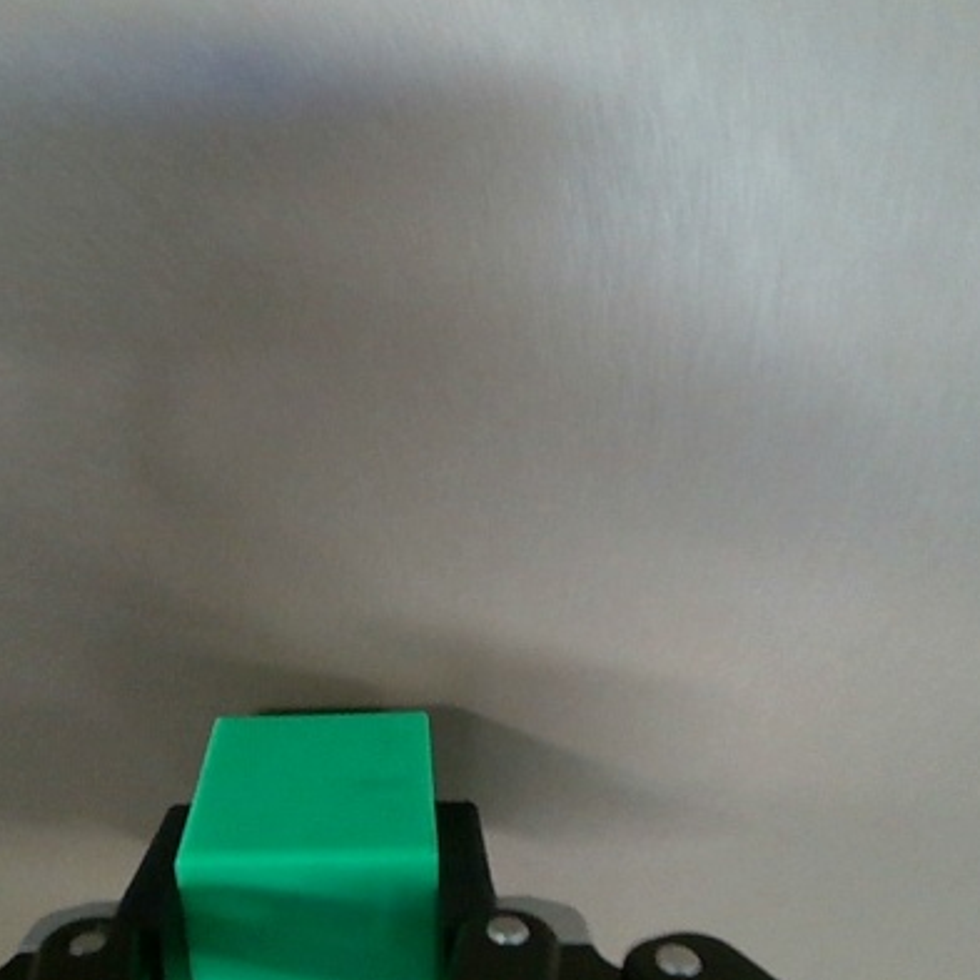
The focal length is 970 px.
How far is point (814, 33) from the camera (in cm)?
12.3
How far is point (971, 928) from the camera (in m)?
0.171
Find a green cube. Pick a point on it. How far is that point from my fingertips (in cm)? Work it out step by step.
Where the fingertips would meet: pixel (321, 854), depth ≈ 16.4 cm
Green cube: pixel (312, 886), depth ≈ 12.6 cm
Ahead = object depth - fingertip depth = 12.6 - 16.4 = -3.8 cm
Right of the fingertips ≈ 0.1 cm
Down from the fingertips ≈ -1.0 cm
Total distance = sqrt(ahead^2 + right^2 + down^2) = sqrt((-3.8)^2 + 0.1^2 + (-1.0)^2) = 3.9 cm
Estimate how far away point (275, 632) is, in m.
0.154
